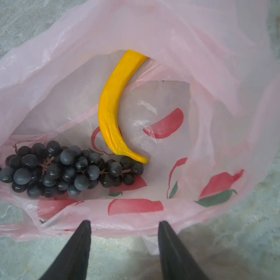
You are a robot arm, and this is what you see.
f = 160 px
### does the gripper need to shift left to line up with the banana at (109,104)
yep

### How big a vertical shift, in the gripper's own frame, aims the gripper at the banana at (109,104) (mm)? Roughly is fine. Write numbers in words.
thirty millimetres up

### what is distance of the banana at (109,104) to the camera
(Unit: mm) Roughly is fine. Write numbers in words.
two hundred twenty millimetres

